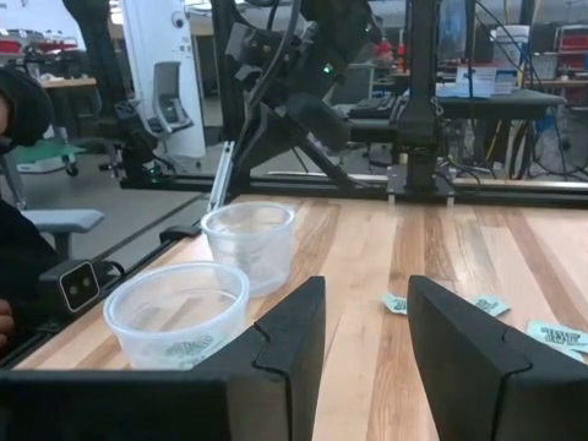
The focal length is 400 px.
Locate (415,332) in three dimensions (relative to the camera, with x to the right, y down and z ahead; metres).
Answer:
(0.029, 0.027, 0.093)

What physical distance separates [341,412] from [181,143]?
13.136ft

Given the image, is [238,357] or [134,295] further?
[134,295]

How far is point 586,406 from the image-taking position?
0.125 feet

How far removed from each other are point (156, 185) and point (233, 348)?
2.893 ft

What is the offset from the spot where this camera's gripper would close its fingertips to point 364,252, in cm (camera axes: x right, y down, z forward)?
(7.9, 2.6, 44.3)

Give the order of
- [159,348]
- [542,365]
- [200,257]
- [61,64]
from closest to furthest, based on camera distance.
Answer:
[542,365] → [159,348] → [200,257] → [61,64]

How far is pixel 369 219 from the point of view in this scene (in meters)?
0.664

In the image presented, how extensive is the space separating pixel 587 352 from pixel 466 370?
36.7cm

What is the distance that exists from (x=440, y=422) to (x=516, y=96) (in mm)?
1382

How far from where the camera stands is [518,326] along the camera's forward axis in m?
0.375

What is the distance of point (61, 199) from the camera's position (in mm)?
3560

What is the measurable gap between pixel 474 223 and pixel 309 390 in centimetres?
62.1

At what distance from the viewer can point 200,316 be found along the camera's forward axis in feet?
1.201

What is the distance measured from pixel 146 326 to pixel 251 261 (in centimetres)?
12.9

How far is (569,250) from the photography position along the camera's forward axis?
20.32 inches

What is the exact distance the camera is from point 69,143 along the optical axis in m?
3.848

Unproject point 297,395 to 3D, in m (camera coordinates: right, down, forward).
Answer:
(0.001, 0.030, 0.067)

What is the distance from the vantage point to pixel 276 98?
1.343 feet

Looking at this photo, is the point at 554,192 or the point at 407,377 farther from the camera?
the point at 554,192

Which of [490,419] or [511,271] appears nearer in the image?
[490,419]

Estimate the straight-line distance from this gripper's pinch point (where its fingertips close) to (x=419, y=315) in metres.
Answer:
0.021

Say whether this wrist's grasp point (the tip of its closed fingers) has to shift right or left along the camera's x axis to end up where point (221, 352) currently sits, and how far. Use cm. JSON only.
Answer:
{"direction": "left", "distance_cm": 3.2}

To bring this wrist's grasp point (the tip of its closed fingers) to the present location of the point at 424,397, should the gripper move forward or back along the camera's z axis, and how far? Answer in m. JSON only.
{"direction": "forward", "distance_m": 0.198}

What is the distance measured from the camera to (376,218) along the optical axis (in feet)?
2.192

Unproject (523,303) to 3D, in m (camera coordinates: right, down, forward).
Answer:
(0.251, 0.090, 0.411)

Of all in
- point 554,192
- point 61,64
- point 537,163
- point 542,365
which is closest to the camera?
point 542,365
